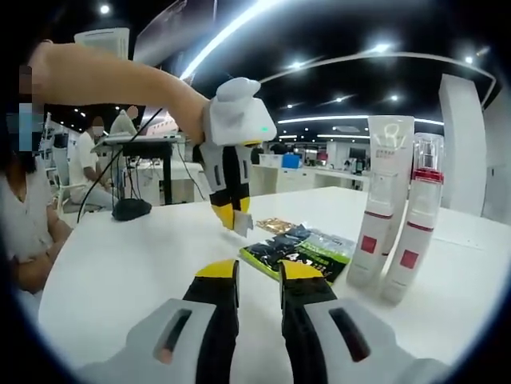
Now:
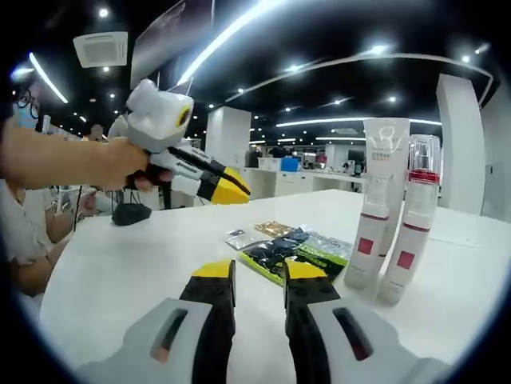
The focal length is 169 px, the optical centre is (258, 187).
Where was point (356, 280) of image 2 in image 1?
[358, 278]
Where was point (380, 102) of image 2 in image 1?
[382, 100]
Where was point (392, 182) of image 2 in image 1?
[396, 181]
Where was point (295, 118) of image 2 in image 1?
[296, 115]
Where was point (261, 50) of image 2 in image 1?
[263, 47]
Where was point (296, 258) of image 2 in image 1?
[298, 256]
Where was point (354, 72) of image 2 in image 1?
[356, 70]
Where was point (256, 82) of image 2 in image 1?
[258, 79]
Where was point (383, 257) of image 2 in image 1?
[386, 256]
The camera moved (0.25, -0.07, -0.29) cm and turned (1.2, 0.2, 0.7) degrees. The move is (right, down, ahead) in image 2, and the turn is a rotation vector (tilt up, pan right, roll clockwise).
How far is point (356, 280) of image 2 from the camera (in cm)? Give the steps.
Same point in image 1: (358, 278)
Lens distortion: too large to triangulate
Depth ≈ 13.5 cm
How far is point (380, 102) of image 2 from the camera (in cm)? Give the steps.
Same point in image 1: (382, 100)
Lens distortion: too large to triangulate
Depth ≈ 289.4 cm
